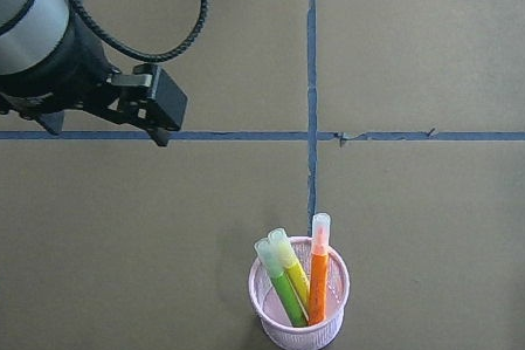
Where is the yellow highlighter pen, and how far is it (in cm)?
(288, 254), 74.7 cm
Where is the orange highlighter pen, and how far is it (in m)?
(318, 247), 0.738 m
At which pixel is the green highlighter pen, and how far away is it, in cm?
(266, 252), 73.7 cm
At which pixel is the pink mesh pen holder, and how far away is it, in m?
(337, 270), 0.757 m
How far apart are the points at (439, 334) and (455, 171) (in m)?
0.182
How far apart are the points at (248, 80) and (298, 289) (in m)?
0.280
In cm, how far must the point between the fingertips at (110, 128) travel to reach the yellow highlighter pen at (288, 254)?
19.3
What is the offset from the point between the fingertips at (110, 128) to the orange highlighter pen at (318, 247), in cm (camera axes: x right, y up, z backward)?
16.9, -9.9, -6.9
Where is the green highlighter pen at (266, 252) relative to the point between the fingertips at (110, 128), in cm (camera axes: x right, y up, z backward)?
12.2, -10.3, -6.8
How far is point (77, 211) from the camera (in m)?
0.863
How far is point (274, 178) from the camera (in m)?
0.879
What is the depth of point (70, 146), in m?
0.892
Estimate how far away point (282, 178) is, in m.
0.880
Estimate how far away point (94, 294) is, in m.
0.828
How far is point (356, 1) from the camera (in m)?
0.963
